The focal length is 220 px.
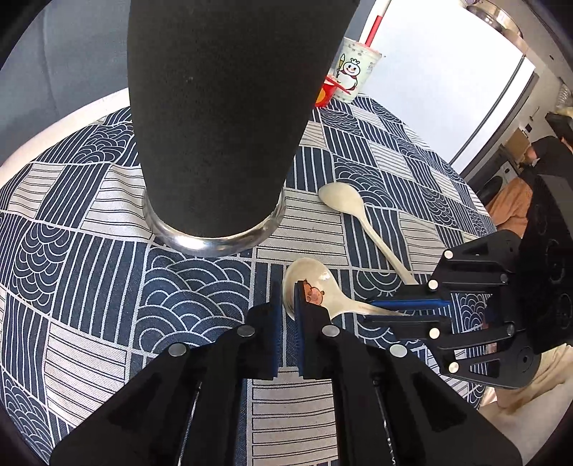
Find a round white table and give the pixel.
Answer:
(72, 114)

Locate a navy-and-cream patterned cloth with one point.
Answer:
(89, 251)

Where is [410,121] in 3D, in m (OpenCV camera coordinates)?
(0.421, -0.378, 0.591)

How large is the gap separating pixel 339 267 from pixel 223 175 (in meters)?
0.112

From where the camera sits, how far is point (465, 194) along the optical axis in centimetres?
34.4

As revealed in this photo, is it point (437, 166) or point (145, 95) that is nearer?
point (145, 95)

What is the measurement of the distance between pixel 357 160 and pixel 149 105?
247mm

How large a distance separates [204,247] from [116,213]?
0.265 ft

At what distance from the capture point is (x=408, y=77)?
0.500 m

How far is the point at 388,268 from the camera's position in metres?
0.179

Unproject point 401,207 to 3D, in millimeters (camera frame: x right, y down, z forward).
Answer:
(134, -30, 231)

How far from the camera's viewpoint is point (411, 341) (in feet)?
0.477

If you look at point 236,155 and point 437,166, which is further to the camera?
point 437,166

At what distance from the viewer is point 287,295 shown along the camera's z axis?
0.413ft

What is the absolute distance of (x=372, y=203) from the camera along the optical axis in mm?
220

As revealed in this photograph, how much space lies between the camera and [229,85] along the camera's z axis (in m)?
0.060

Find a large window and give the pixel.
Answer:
[447,89]

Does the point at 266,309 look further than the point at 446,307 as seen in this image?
No

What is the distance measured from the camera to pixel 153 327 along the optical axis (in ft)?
0.347

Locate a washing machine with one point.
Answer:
[506, 172]

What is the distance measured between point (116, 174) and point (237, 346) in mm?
183
